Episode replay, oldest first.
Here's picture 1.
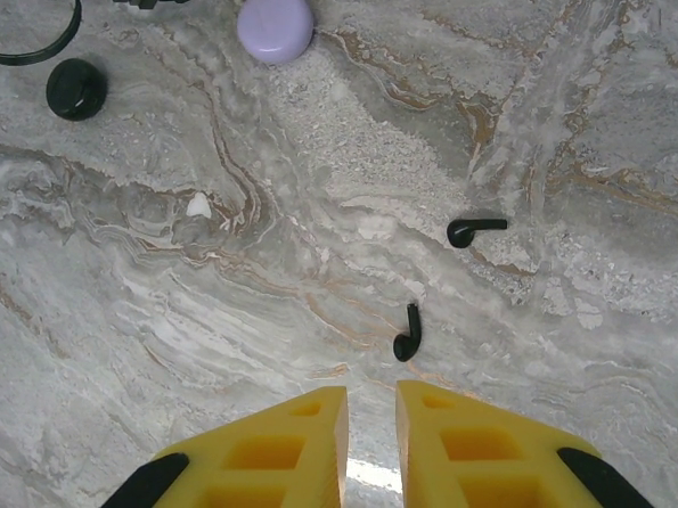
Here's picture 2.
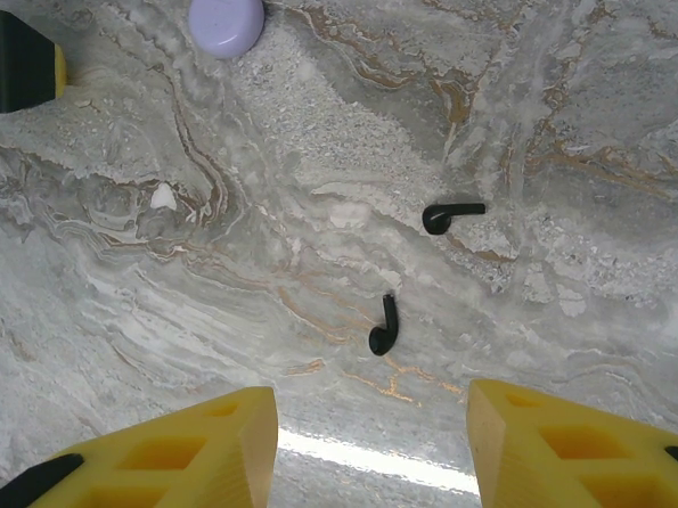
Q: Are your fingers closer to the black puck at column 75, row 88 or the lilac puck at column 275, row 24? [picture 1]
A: the lilac puck
